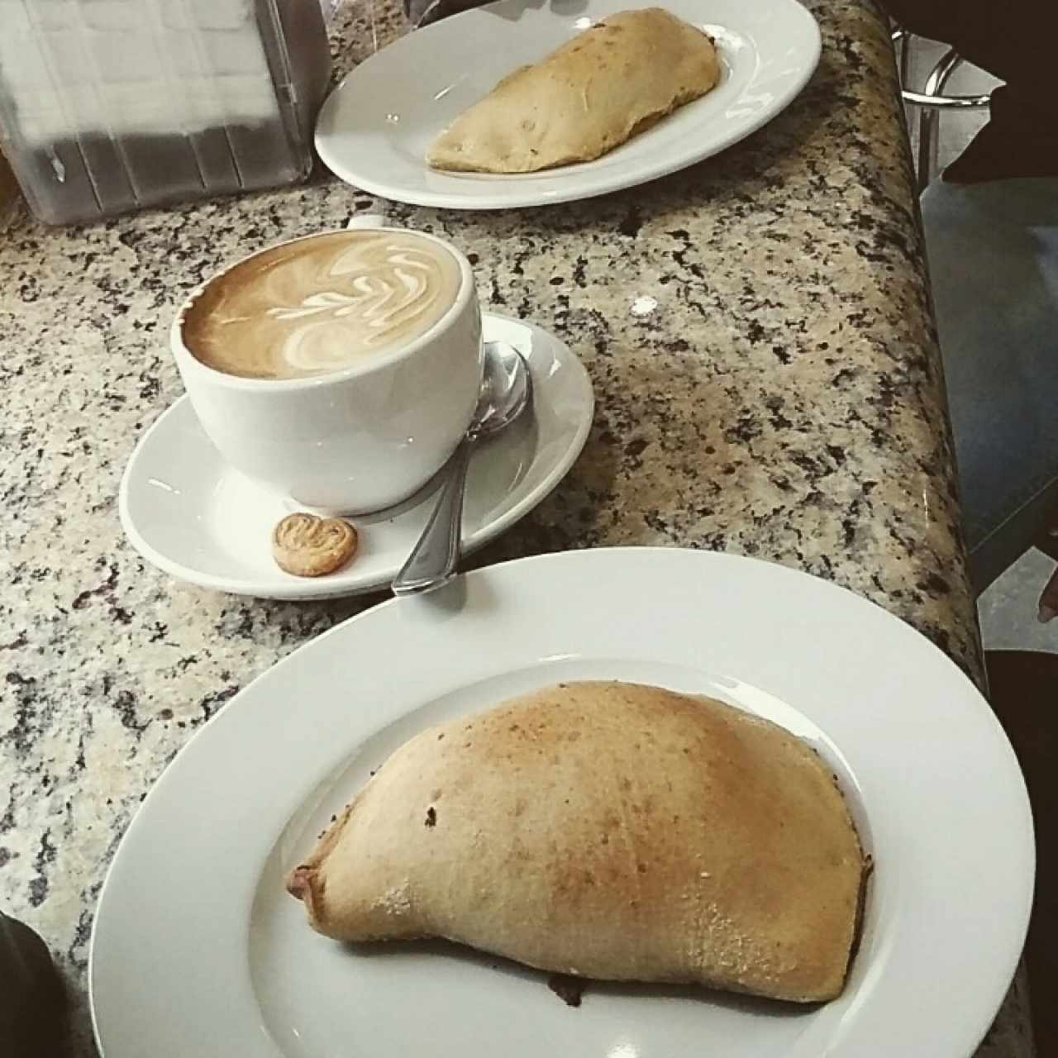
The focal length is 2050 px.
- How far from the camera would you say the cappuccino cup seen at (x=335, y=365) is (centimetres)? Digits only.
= 65.6
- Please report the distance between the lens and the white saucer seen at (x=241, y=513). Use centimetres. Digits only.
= 69.5
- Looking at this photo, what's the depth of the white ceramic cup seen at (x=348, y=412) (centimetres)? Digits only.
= 65.0
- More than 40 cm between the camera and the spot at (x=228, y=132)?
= Yes.
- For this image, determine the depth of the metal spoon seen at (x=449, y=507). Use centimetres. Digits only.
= 66.1
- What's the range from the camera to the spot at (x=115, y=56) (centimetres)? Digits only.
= 85.6
